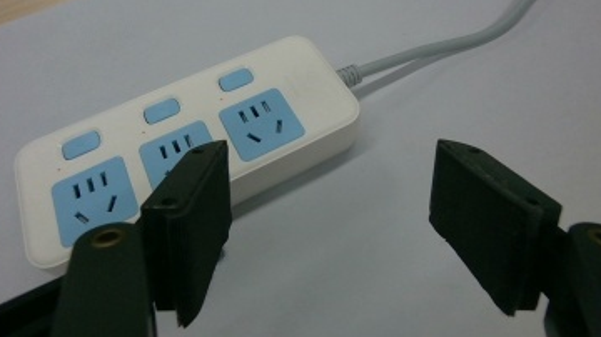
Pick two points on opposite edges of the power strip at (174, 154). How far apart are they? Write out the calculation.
Actual size ≈ 16.4 cm
Edges: (22, 216), (346, 86)
Size in the image = sqrt((346 - 22)^2 + (216 - 86)^2) = 349 px
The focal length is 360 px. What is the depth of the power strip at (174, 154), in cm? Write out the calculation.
Depth = focal length * actual size / size in the image = 360 * 16.4 / 349 = 16.9 cm
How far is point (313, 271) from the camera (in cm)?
17.4
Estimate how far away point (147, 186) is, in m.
0.166
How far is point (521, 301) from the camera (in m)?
0.072
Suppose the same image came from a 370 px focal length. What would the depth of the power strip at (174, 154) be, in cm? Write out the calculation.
Depth = focal length * actual size / size in the image = 370 * 16.4 / 349 = 17.4 cm
